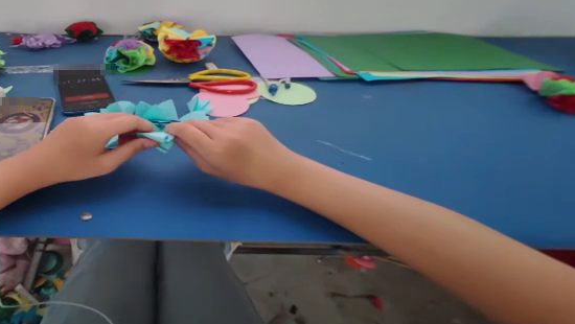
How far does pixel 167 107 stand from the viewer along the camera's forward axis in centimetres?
39.7

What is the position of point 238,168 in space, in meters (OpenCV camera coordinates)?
(-0.039, 0.009, 0.299)

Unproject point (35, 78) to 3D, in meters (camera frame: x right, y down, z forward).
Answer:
(-0.373, -0.167, 0.408)

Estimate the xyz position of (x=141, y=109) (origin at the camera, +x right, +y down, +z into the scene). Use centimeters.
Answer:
(-16.4, -8.0, 37.3)

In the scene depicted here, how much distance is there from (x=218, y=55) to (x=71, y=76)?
0.28 m

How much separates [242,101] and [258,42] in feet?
0.92

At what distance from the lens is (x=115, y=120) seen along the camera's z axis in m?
0.26

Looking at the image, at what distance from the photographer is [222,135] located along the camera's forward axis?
0.945ft

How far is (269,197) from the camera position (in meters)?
0.35

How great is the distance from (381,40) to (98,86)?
62.8 cm

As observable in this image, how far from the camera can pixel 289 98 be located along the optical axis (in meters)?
0.52

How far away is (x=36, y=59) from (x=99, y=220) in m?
0.44

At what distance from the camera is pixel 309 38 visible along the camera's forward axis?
76.1 cm

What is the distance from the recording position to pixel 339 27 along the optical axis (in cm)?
80.1

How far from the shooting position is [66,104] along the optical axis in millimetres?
365

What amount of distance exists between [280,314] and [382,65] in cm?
95.2

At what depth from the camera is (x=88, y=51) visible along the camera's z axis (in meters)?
0.53

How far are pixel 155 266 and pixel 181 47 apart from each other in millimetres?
499
